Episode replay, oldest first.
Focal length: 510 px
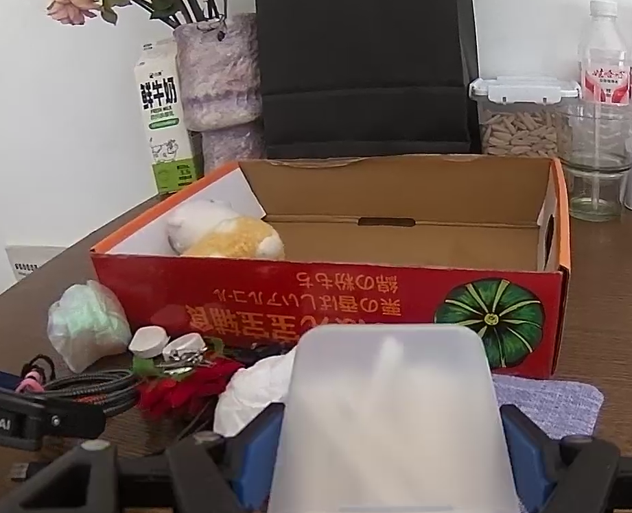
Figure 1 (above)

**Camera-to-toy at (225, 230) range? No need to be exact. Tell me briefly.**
Roughly 38 cm from the viewpoint.

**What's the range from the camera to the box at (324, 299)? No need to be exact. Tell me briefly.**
Close to 29 cm.

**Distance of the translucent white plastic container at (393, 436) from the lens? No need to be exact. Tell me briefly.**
It's roughly 11 cm from the lens.

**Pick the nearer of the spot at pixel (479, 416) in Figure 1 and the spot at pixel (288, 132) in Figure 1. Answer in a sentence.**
The spot at pixel (479, 416) in Figure 1 is closer to the camera.

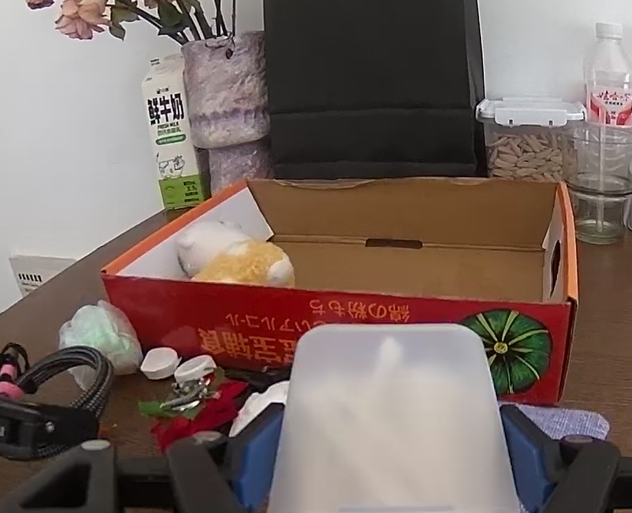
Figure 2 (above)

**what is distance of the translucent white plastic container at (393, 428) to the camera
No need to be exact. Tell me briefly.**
Close to 11 cm.

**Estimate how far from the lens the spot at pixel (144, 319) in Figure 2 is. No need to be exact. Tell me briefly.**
It's 36 cm away.

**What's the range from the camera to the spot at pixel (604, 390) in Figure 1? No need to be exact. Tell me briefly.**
Close to 25 cm.

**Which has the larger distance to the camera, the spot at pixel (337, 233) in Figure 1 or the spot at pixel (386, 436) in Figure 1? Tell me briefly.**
I think the spot at pixel (337, 233) in Figure 1.

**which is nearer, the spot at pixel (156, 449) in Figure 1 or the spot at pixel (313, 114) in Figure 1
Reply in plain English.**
The spot at pixel (156, 449) in Figure 1, by the look of it.

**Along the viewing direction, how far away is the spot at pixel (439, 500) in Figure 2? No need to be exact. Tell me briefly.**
Estimated at 9 cm.

